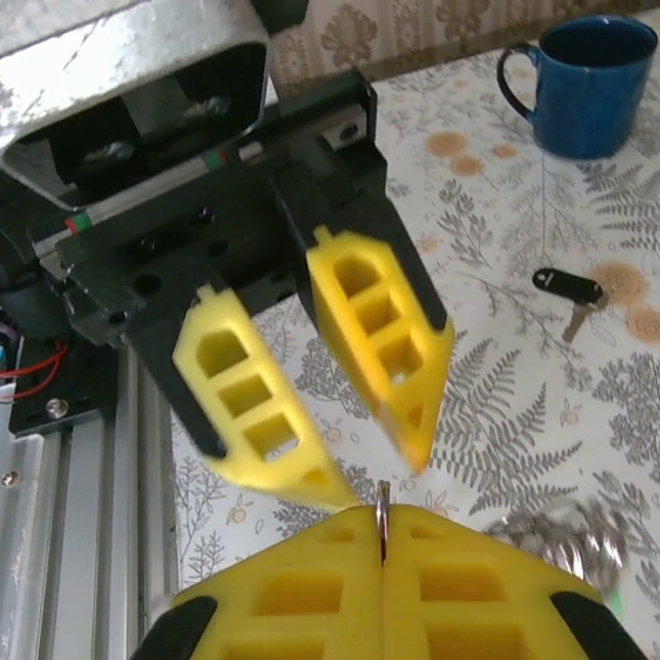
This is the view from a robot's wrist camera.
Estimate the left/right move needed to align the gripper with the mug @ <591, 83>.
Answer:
16.5 cm right
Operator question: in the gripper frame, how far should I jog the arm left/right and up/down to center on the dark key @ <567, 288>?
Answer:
13.5 cm right, then 6.0 cm down
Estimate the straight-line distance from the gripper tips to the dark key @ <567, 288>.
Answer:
31.8 cm
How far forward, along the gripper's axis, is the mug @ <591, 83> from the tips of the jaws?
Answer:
37.1 cm
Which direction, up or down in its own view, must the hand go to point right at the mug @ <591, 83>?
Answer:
up
